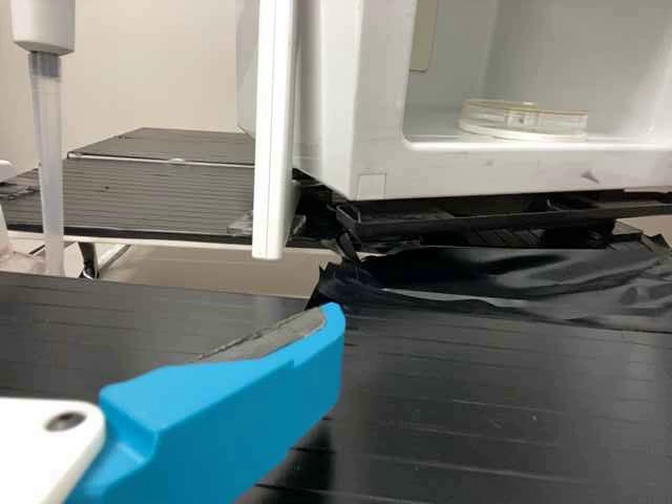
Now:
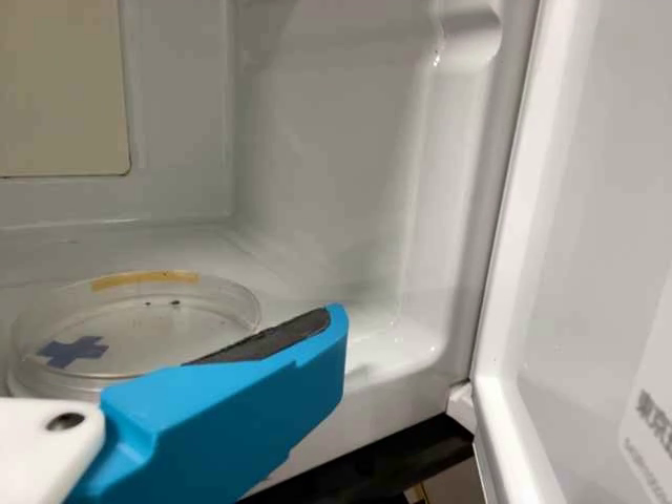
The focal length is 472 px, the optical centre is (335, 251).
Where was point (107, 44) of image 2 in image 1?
out of view
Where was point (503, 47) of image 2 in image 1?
out of view
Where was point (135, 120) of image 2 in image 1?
[433, 32]
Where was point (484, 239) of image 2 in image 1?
out of view
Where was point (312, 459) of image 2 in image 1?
[600, 179]
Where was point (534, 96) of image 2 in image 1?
out of view
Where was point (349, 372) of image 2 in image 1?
[618, 142]
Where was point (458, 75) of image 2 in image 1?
out of view
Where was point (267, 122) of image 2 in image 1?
[526, 30]
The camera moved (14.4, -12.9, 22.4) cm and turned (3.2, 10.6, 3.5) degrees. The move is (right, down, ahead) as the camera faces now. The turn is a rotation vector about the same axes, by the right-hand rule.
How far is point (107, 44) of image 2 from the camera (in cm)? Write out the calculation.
Same point in image 1: out of view, so can't triangulate
Depth ≈ 33.1 cm
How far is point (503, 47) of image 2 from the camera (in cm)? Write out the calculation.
Same point in image 1: out of view, so can't triangulate
Depth ≈ 18.4 cm
